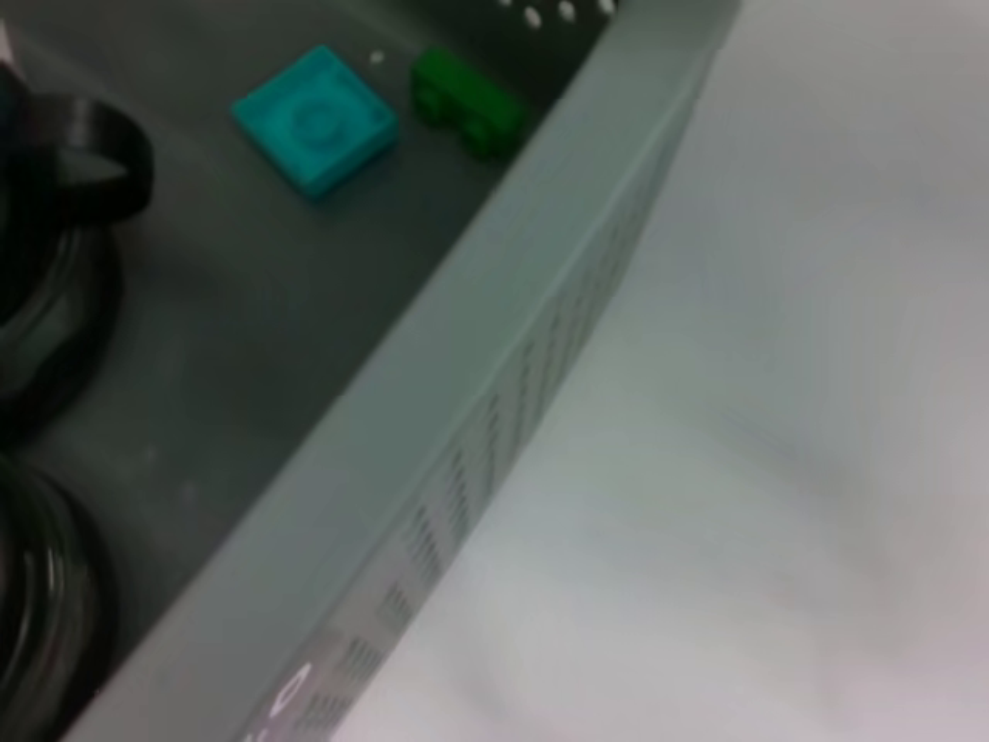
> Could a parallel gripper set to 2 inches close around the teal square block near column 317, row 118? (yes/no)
yes
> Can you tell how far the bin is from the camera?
3.4 inches
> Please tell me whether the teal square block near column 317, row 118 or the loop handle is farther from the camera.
the teal square block
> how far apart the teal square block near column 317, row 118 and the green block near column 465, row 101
1.6 inches
